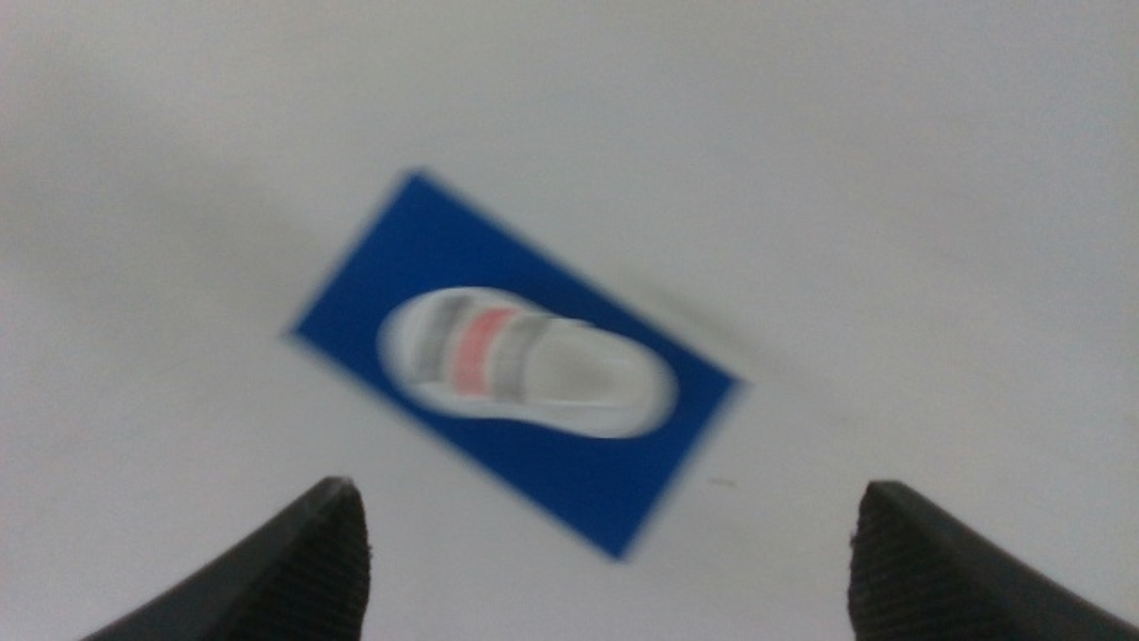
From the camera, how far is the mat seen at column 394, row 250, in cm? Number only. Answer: 39.8
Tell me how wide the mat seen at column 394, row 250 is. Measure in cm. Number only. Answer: 10.0
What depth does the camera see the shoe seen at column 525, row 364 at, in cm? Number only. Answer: 35.8
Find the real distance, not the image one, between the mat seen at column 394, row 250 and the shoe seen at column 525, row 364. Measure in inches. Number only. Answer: 3.7
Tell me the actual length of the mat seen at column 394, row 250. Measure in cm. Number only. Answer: 19.1
